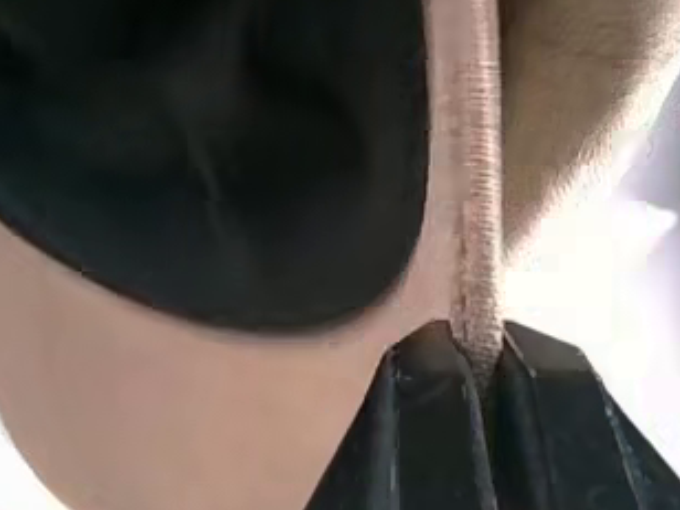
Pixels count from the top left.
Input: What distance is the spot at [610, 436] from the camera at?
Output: around 7.0 centimeters
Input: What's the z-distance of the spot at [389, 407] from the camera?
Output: around 7.4 centimeters
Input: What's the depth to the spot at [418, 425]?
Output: around 7.1 centimeters
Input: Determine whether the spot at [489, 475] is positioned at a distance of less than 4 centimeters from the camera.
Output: no
